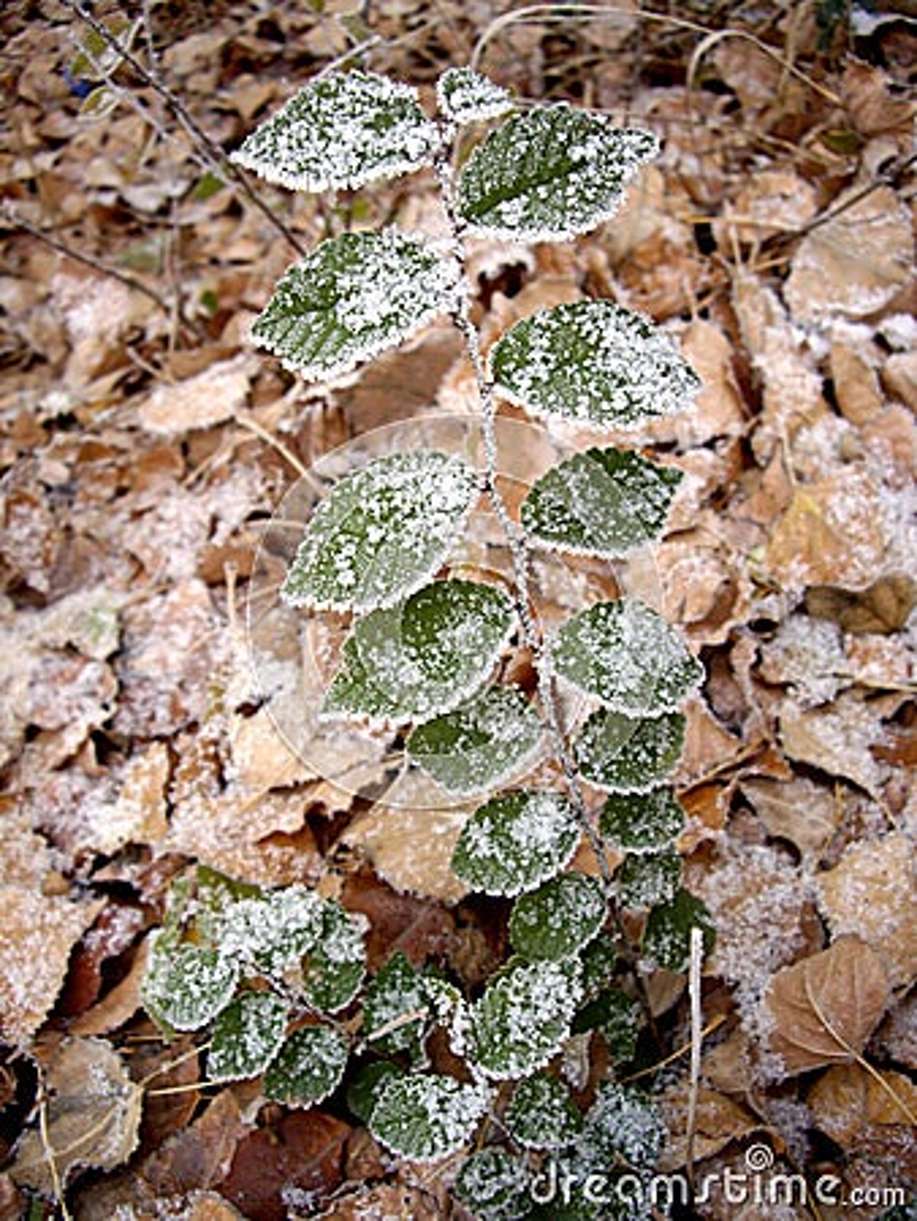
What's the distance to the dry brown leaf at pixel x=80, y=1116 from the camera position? In this image, the depth of the dry brown leaf at pixel x=80, y=1116 is roughly 35.0 cm.
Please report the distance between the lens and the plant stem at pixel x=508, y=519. The distance between the lens and the plant stem at pixel x=508, y=519 is 28.0 cm.
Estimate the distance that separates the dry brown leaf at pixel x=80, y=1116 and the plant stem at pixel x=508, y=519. The straight-line distance between the dry brown leaf at pixel x=80, y=1116 and the plant stem at pixel x=508, y=519 is 16.0 cm.
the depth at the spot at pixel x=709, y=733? The z-distance from the camera to the spot at pixel x=709, y=733 is 37.9 cm.
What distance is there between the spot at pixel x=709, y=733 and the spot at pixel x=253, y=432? distance from the spot at pixel x=709, y=733 to the spot at pixel x=253, y=432 is roughly 15.0 cm
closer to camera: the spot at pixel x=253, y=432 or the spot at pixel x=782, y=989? Comparing the spot at pixel x=253, y=432 with the spot at pixel x=782, y=989, the nearer to the camera is the spot at pixel x=782, y=989.
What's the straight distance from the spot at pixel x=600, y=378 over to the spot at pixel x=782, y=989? distance from the spot at pixel x=600, y=378 to the spot at pixel x=782, y=989 is roughly 13.7 cm
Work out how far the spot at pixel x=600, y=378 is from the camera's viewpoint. From where the picture was taken, the spot at pixel x=600, y=378 is about 26.7 cm away.
